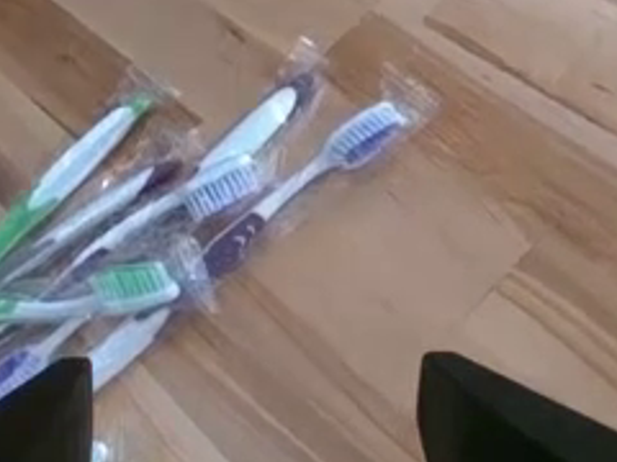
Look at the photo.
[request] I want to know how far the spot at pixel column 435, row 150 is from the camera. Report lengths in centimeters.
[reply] ~32.0 centimeters
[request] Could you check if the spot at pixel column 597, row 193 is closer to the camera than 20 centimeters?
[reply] no
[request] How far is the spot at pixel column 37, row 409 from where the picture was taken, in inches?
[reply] ~3.3 inches
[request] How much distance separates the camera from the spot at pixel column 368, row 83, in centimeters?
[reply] ~34.0 centimeters
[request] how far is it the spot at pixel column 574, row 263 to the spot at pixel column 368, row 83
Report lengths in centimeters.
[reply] ~10.7 centimeters
